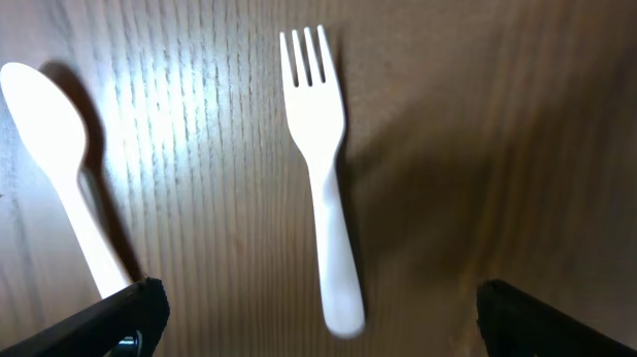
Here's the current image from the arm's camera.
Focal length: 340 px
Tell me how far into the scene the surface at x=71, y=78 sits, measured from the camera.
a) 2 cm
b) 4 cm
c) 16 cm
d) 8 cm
c
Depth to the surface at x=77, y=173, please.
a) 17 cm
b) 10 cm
a
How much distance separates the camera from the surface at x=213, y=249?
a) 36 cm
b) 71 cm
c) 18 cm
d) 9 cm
c
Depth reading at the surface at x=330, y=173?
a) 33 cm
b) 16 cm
b
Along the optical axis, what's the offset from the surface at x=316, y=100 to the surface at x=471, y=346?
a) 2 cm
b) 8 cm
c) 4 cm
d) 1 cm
c
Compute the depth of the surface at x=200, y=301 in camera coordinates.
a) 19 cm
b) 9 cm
a
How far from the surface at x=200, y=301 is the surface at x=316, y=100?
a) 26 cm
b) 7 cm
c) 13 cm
c
